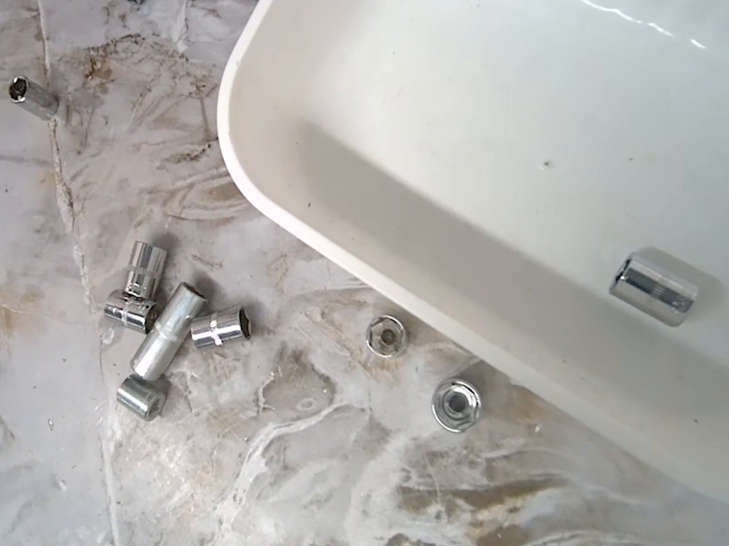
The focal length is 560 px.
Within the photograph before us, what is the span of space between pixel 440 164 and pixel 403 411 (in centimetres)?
10.6

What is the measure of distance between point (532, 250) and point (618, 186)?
41mm

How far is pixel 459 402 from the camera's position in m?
0.245

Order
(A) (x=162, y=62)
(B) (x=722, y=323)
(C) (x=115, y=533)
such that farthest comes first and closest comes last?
(A) (x=162, y=62) → (C) (x=115, y=533) → (B) (x=722, y=323)

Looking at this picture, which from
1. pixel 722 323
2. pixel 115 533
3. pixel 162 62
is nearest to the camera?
pixel 722 323

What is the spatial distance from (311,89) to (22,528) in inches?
10.44

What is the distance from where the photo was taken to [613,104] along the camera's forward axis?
25.8 cm

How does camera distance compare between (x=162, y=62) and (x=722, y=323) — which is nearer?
(x=722, y=323)

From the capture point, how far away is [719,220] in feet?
0.808

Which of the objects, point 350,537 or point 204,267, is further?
point 204,267

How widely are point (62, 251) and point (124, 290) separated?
0.192 ft

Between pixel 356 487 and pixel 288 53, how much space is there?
18.2 centimetres

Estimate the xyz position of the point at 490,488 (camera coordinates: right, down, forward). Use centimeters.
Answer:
(4.9, 8.4, 24.8)

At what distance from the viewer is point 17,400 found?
290 millimetres

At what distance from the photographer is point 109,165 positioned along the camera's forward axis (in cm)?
30.0

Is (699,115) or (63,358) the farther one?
(63,358)

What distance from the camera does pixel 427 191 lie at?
26.6cm

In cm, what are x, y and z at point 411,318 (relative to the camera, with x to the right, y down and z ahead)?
(1.9, 1.9, 26.2)

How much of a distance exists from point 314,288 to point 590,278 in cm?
11.8

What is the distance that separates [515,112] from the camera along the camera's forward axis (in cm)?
26.4

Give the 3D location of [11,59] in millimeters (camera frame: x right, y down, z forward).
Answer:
(-224, -126, 322)

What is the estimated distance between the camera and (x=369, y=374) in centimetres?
26.2

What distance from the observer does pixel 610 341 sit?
0.246 metres
